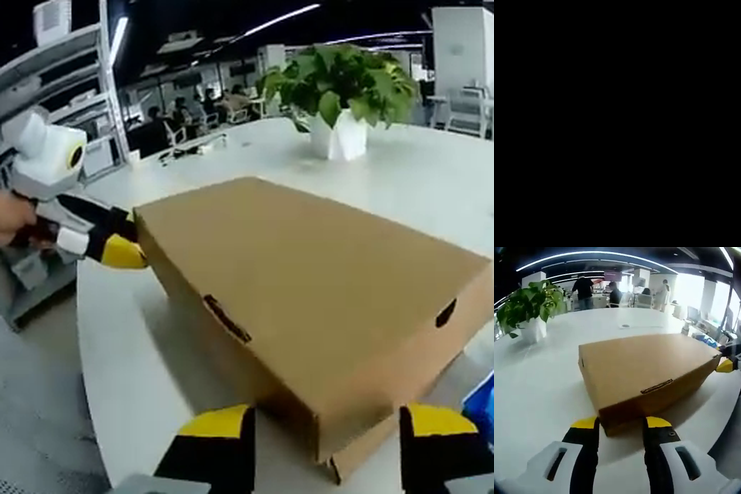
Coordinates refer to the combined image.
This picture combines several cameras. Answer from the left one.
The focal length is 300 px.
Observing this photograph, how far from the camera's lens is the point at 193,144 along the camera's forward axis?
1.458 metres

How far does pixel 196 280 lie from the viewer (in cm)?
15.9

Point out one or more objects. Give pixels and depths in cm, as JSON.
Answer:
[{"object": "potted plant", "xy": [337, 90], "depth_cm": 56.3}]

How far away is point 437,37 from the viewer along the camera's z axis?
3514 mm

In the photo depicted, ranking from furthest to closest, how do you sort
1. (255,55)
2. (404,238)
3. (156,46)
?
1. (255,55)
2. (156,46)
3. (404,238)

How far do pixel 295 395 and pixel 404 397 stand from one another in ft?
0.175

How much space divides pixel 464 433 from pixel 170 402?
22.5 centimetres

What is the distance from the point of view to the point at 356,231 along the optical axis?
0.179 m

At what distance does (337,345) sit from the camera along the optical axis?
0.337 ft

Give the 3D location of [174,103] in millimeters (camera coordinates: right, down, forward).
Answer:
(-1678, -3006, 5777)

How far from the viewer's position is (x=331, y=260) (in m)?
0.155

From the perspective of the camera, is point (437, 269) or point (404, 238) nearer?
point (437, 269)

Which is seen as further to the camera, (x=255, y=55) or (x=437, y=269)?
(x=255, y=55)

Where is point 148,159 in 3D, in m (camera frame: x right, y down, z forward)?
(-0.530, -0.457, 1.483)

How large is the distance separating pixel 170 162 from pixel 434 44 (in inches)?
207.24

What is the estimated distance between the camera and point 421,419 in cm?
7.4

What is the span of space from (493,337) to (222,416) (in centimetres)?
23.3

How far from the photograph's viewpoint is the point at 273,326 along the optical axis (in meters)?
0.118
